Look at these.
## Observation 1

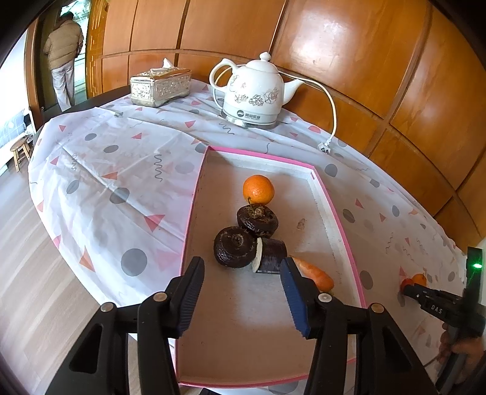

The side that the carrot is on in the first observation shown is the right.
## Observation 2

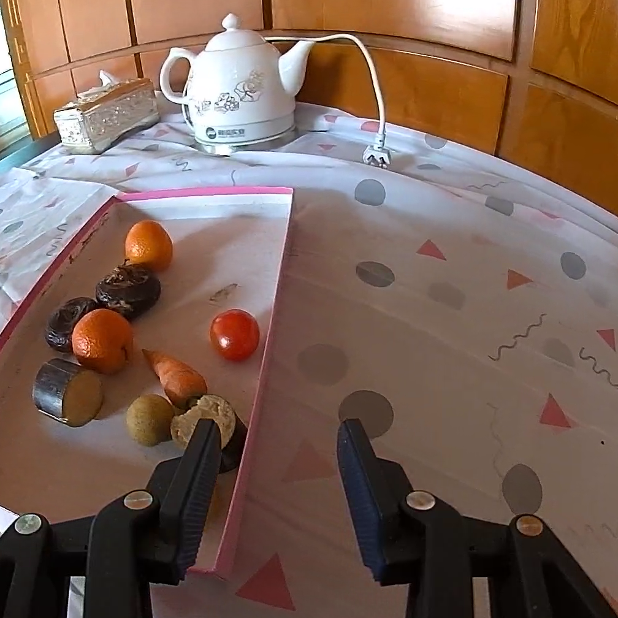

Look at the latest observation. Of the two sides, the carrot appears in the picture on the left.
